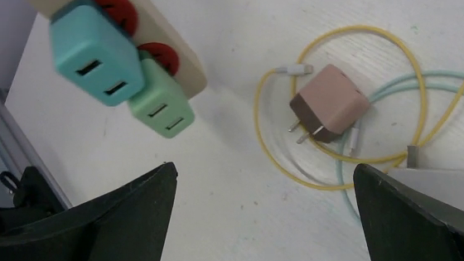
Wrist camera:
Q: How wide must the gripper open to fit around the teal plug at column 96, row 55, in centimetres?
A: about 5.5 centimetres
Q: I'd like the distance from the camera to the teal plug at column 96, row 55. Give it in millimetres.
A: about 151 millimetres
